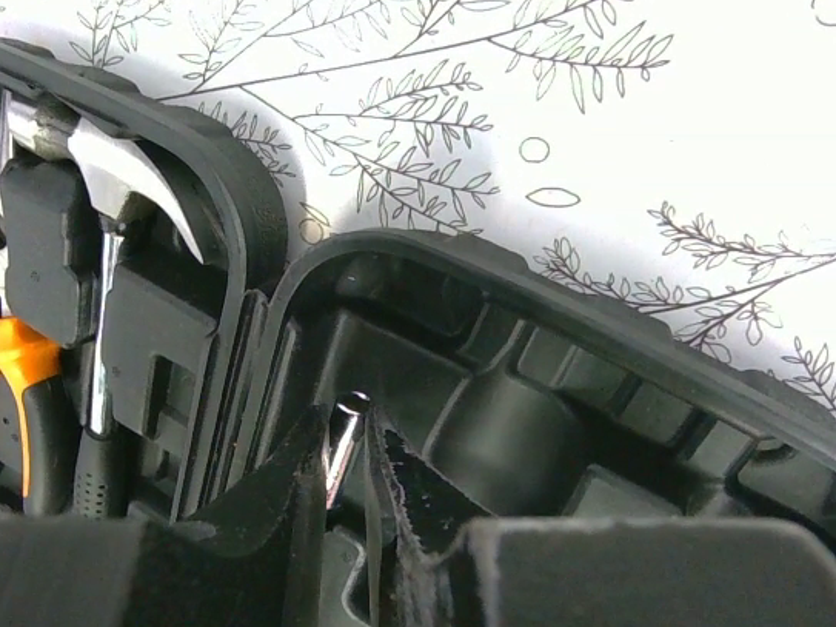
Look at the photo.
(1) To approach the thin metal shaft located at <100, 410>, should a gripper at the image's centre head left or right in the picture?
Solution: left
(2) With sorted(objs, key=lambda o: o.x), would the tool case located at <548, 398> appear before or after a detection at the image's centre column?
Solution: after
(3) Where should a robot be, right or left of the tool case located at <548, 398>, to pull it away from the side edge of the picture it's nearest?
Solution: left
